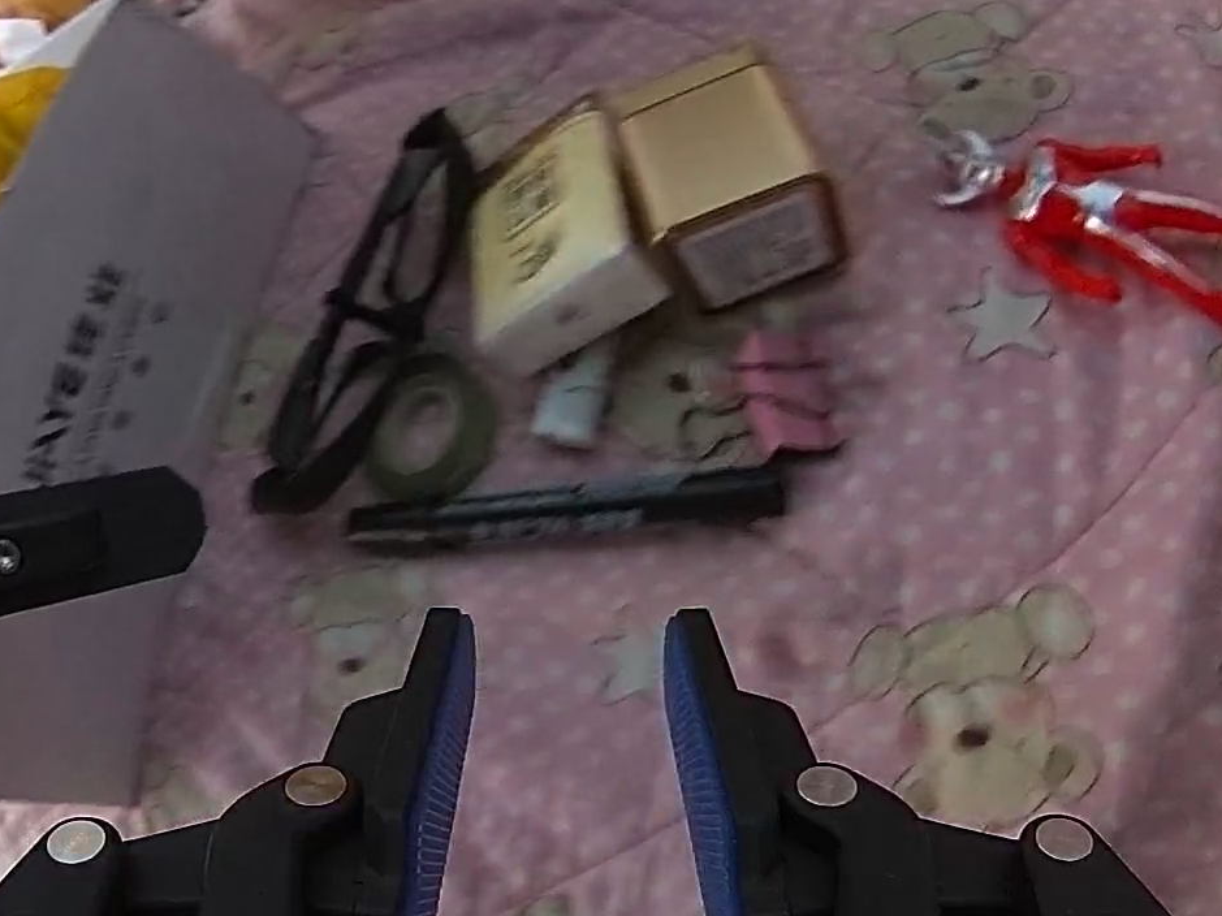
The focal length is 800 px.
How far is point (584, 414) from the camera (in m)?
0.22
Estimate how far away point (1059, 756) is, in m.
0.14
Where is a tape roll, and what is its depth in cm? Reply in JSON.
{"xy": [436, 440], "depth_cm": 25.3}
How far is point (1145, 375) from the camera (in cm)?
15.9
